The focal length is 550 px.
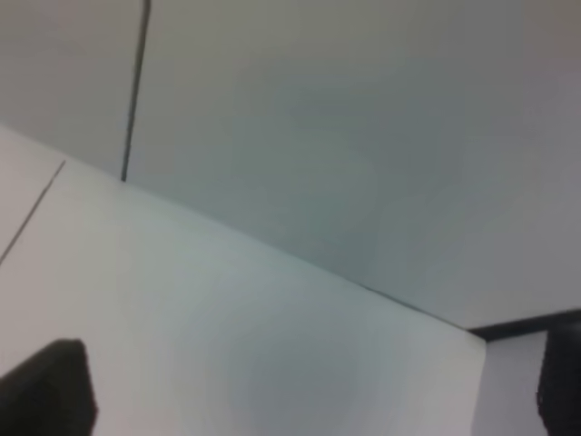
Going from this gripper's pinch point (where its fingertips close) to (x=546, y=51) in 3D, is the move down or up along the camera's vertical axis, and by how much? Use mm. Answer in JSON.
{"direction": "up", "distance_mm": 107}

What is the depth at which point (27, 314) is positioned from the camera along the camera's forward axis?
1.485 ft

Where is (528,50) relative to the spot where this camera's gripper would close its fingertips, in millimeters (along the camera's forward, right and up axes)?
(141, 108, 109)

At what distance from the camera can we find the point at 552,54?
0.26 meters

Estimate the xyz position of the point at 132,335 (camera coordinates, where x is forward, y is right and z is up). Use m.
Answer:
(0.475, -0.136, -0.100)

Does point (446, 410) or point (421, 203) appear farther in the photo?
point (446, 410)

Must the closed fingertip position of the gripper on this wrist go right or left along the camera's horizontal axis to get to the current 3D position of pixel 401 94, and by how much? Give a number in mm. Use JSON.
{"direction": "right", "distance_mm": 59}

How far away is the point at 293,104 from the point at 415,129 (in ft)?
0.25

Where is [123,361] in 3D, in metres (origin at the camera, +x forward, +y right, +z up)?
(0.466, -0.142, -0.119)

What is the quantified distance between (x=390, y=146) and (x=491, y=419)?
0.35 m

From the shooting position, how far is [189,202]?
52.0 cm

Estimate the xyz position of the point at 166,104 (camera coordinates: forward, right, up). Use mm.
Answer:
(389, -88, 80)

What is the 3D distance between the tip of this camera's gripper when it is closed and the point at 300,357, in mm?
414

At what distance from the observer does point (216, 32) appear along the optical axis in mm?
310

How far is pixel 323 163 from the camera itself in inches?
15.53

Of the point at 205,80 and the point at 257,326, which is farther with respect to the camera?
the point at 257,326

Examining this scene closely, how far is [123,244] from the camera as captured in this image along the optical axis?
0.50 meters

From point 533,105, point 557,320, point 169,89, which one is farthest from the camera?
point 557,320

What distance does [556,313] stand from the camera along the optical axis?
0.51 meters

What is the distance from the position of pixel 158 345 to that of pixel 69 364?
387 millimetres

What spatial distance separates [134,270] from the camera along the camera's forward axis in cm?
49.5

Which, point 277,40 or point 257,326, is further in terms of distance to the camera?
point 257,326

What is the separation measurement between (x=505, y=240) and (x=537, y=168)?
0.317 ft

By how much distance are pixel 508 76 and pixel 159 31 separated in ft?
0.64

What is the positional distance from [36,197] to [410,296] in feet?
1.20

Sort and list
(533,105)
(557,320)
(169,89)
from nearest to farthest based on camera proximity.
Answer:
(533,105), (169,89), (557,320)

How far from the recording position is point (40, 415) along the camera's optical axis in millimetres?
98
